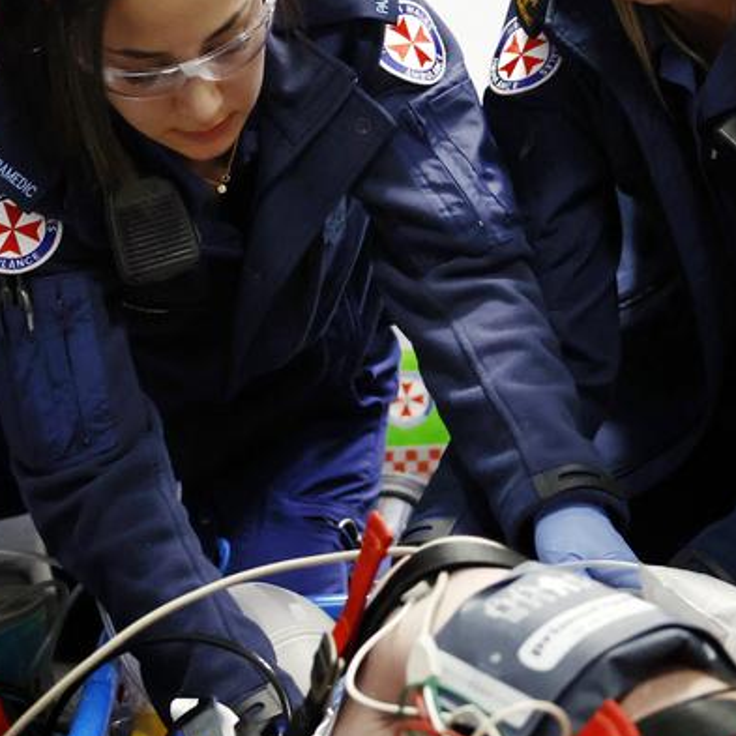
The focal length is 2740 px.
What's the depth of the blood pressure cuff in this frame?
4.9 ft
